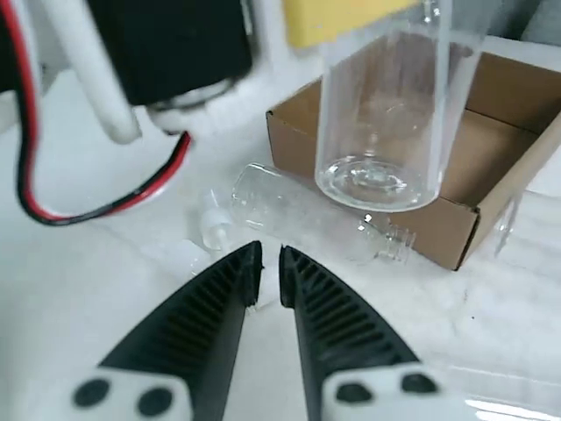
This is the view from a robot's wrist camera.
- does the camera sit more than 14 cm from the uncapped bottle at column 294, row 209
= yes
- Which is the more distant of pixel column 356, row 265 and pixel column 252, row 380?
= pixel column 356, row 265
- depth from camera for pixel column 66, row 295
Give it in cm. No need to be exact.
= 26
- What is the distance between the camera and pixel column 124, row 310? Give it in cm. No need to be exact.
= 24
